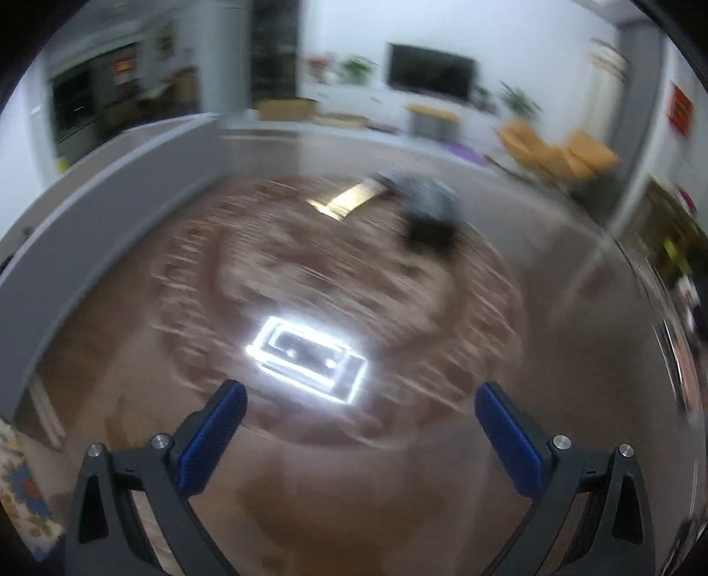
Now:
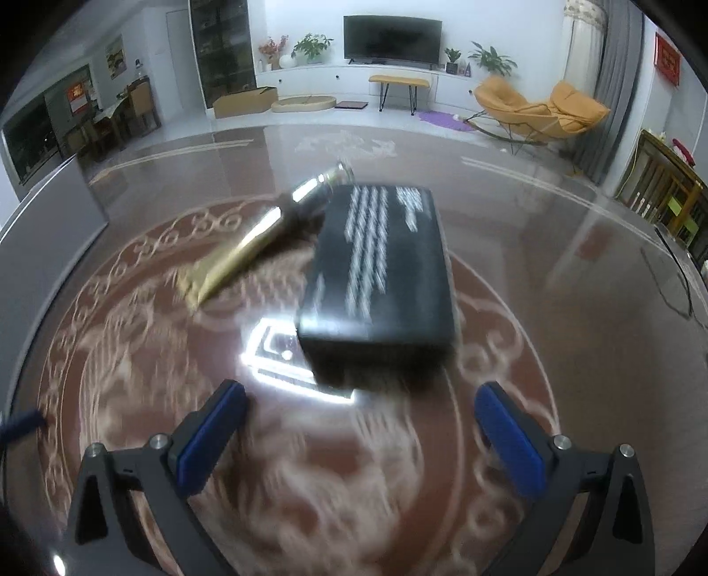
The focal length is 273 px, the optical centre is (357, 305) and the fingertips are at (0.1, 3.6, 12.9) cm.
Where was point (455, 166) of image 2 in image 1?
[473, 196]
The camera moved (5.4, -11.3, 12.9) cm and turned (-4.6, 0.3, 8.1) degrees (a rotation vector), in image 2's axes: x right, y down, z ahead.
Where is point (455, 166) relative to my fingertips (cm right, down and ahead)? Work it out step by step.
Same point in image 1: (473, 196)
Lens distortion: too large to triangulate
Estimated depth ≈ 23.9 cm
Right of the camera ≈ 9.9 cm
Down from the camera ≈ -14.1 cm
From the fingertips = (right, down, depth) - fingertips = (9.9, -14.1, 23.9) - (0.1, 3.6, 12.9) = (9.8, -17.7, 11.0) cm
Between the fingers? no
